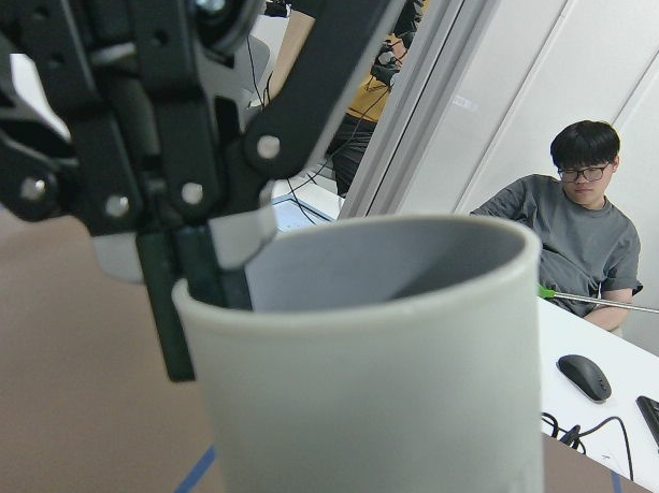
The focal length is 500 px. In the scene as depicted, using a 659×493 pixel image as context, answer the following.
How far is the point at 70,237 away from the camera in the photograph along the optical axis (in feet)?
2.00

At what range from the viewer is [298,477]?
0.10 meters

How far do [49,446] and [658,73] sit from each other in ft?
7.99

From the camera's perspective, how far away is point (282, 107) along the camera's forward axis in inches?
4.10

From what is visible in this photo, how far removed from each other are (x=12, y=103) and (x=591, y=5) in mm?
2427

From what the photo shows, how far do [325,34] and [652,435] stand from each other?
3.476 feet

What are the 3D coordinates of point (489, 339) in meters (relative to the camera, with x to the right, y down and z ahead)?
(0.031, 0.018, 0.095)

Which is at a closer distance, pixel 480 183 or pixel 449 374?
pixel 449 374

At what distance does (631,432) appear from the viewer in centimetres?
88.1

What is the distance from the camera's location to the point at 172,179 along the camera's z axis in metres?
0.11

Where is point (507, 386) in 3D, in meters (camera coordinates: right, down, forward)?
(0.036, 0.028, 0.100)

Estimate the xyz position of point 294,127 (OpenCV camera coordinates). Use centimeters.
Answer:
(-0.7, -2.5, 10.5)

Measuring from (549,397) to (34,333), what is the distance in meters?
0.81

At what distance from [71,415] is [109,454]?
0.162 feet

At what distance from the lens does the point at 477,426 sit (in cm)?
9.7

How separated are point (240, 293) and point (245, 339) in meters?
0.03

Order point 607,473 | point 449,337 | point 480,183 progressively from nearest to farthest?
point 449,337 → point 607,473 → point 480,183

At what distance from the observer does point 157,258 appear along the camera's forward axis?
11.6cm

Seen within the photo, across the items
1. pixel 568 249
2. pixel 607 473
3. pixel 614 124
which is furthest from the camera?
pixel 614 124

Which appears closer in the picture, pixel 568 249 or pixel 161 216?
pixel 161 216

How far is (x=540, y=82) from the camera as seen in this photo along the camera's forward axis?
218.3cm

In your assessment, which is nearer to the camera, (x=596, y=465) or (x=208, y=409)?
(x=208, y=409)

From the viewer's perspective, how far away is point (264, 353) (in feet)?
0.30
